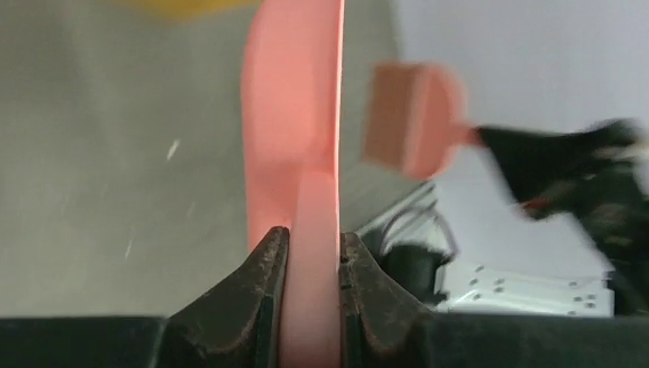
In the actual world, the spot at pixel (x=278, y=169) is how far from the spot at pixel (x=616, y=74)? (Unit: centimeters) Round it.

Approx. 73 cm

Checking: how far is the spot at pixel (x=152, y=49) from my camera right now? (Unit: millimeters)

Approx. 464 mm

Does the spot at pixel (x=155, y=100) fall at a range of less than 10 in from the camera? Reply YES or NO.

NO

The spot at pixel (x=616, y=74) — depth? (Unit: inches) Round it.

Approx. 28 in

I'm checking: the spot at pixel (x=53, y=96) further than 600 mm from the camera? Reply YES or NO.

NO

